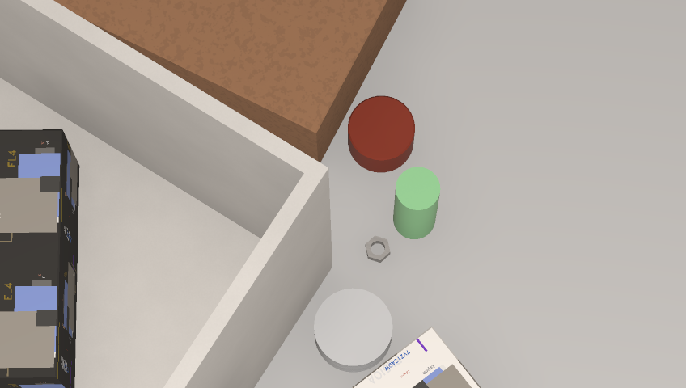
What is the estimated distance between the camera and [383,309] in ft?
3.97

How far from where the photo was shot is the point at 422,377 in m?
1.20

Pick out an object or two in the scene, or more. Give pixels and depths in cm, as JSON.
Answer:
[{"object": "cylinder", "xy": [353, 330], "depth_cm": 120.8}]

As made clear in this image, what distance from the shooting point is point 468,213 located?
124.6cm

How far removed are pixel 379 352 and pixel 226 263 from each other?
0.340 feet

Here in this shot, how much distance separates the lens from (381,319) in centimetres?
121.0

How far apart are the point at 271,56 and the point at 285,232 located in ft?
0.65

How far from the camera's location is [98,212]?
124.4 centimetres

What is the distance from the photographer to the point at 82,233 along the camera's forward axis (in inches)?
48.87

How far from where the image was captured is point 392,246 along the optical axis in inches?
48.89

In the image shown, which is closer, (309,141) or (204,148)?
(204,148)

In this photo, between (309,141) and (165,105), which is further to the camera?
(309,141)

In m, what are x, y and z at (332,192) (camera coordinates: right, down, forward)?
(-0.006, -0.001, 1.250)

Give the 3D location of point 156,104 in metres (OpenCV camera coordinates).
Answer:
(-0.092, -0.044, 1.080)

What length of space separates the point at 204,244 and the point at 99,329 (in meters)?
0.08

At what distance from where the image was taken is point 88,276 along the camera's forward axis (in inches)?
48.63

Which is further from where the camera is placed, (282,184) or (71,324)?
(71,324)

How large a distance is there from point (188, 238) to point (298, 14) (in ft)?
0.48
